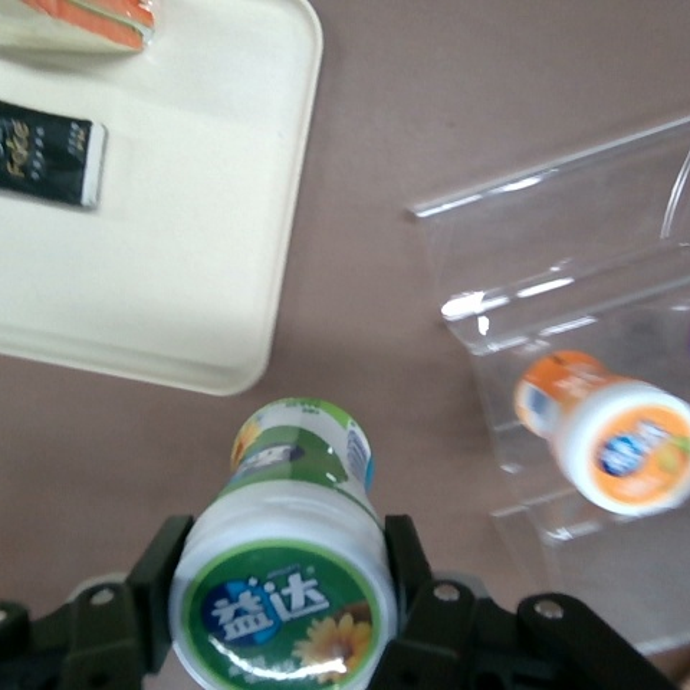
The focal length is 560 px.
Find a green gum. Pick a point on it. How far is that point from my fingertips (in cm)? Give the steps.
Where the fingertips would meet: at (293, 536), depth ~ 15.5 cm
Green gum: at (289, 569), depth ~ 12.4 cm
Ahead = object depth - fingertip depth = 12.4 - 15.5 = -3.1 cm
Right of the fingertips ~ 0.1 cm
Down from the fingertips ~ -0.3 cm
Total distance = sqrt(ahead**2 + right**2 + down**2) = sqrt((-3.1)**2 + 0.1**2 + (-0.3)**2) = 3.1 cm
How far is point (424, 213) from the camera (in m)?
0.374
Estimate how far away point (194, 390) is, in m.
0.395
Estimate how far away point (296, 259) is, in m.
0.381
